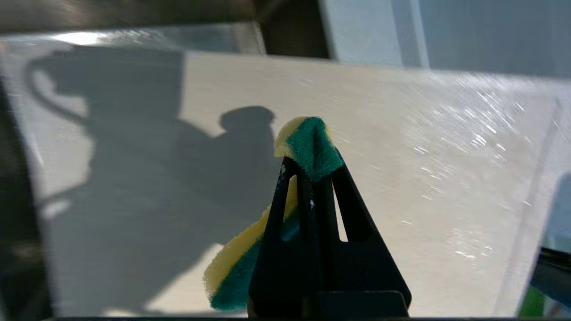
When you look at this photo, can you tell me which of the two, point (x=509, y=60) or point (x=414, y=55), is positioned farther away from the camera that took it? Point (x=414, y=55), it's more distant.
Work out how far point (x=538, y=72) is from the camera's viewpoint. The camera is 16.3 in from point (x=538, y=72).
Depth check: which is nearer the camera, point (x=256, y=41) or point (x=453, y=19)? Point (x=453, y=19), it seems.
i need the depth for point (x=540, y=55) 16.0 in.
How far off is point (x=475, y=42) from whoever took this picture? The camera is 18.5 in from point (x=475, y=42).
